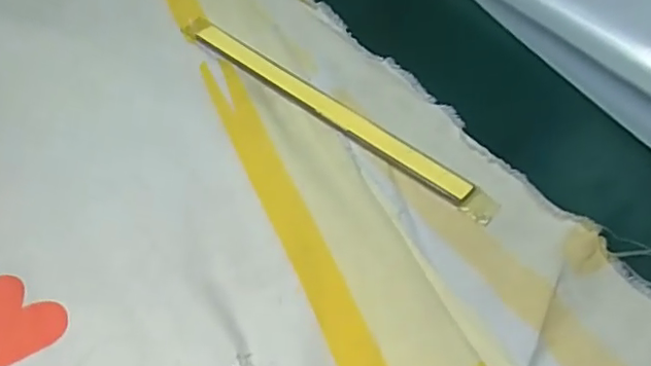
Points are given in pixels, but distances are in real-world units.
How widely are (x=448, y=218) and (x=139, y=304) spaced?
0.456 ft

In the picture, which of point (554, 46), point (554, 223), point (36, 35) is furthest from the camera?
point (36, 35)

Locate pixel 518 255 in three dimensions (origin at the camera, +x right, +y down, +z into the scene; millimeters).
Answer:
(81, 31, 252)

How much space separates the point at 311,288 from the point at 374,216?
0.045m

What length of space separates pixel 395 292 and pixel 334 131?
0.300 feet

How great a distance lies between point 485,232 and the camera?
0.262 m

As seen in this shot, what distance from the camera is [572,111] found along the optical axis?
0.992 feet

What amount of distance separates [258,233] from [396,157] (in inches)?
2.94

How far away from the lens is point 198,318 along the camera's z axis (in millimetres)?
246

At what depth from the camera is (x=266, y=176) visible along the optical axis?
11.14 inches

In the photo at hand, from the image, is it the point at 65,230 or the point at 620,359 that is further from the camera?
the point at 65,230

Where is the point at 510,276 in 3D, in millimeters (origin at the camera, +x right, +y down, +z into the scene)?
(77, 39, 247)

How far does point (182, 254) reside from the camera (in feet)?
0.863

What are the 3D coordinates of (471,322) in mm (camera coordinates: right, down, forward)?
(58, 55, 237)

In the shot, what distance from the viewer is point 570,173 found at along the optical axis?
277 mm

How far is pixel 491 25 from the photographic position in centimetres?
33.8

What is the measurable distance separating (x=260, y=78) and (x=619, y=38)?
18.8 cm

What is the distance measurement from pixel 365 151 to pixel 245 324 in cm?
10.2

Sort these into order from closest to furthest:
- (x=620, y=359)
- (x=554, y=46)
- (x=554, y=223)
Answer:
(x=620, y=359) → (x=554, y=223) → (x=554, y=46)

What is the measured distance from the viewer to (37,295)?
0.257 meters

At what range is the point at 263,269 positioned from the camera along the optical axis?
10.08 inches

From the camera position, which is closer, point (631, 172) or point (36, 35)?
point (631, 172)

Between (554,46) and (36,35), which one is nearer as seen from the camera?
(554,46)
